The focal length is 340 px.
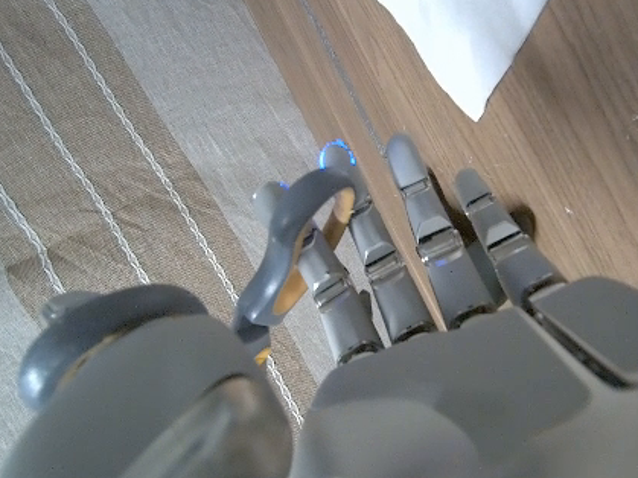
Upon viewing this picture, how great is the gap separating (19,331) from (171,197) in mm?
290

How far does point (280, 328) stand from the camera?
0.649m

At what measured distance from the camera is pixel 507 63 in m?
0.207

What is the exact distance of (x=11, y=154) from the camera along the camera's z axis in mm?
665

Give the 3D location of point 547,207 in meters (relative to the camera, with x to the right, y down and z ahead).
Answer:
(0.169, -0.021, 0.227)

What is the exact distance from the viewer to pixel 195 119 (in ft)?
2.306

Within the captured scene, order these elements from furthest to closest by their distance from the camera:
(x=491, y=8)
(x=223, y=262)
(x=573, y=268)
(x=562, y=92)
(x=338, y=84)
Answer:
(x=223, y=262) > (x=338, y=84) > (x=573, y=268) > (x=491, y=8) > (x=562, y=92)

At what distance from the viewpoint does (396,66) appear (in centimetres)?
33.2

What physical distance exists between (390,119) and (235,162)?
15.42 inches

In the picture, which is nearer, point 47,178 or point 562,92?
point 562,92

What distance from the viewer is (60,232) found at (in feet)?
2.123

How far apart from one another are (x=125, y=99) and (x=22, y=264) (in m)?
0.306

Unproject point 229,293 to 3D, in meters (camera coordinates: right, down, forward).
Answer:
(-0.157, 0.092, 0.651)

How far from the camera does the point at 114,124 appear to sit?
0.687 metres

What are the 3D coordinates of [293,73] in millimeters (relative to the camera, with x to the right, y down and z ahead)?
(-42, -283, 656)

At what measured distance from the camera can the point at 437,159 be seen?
333mm

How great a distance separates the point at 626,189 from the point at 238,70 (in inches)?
27.84

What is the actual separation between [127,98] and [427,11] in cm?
61.8

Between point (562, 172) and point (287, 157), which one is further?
point (287, 157)

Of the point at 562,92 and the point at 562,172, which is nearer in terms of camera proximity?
the point at 562,92

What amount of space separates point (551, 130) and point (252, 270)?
54.9 cm

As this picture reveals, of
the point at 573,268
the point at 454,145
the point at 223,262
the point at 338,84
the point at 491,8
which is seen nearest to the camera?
the point at 491,8

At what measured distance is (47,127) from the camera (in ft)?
2.218
